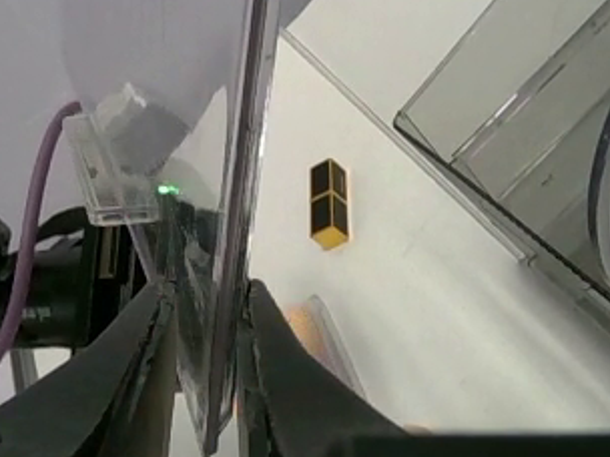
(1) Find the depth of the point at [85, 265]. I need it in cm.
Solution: It's 40.0 centimetres away.
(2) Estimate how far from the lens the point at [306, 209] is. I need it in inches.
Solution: Close to 27.3 inches.
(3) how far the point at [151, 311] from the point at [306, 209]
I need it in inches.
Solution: Around 22.6 inches, point to point.
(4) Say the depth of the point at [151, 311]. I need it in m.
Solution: It's roughly 0.120 metres from the lens.
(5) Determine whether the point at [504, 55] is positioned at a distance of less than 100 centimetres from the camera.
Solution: Yes
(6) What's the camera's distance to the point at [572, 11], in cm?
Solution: Roughly 44.3 centimetres.
